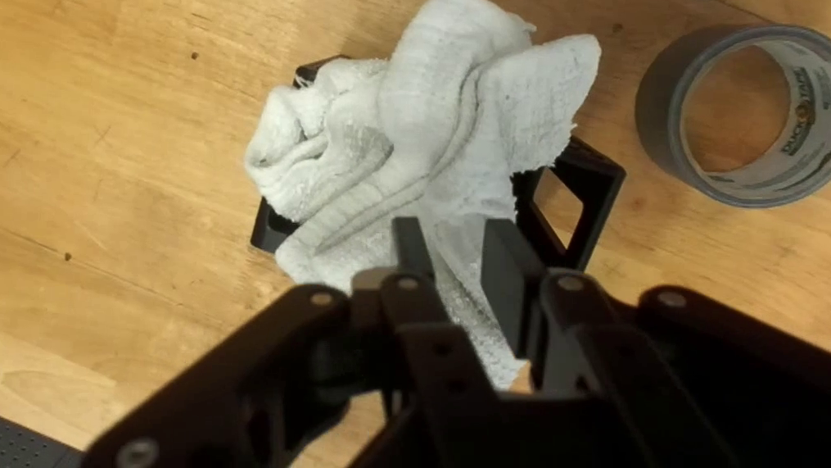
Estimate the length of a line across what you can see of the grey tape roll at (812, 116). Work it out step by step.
Physical span ≈ 9.2 cm
Opposite edges: (750, 25), (750, 207)
Apparent span = 207 − 25 = 182 px
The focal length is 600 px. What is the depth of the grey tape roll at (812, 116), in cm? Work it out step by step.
Distance = focal length × physical span / apparent span = 600 × 9.2 / 182 = 30.3 cm
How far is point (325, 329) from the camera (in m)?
0.11
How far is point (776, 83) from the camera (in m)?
0.34
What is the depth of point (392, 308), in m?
0.12
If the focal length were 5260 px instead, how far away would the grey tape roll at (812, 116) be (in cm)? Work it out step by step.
Distance = focal length × physical span / apparent span = 5260 × 9.2 / 182 = 265.9 cm
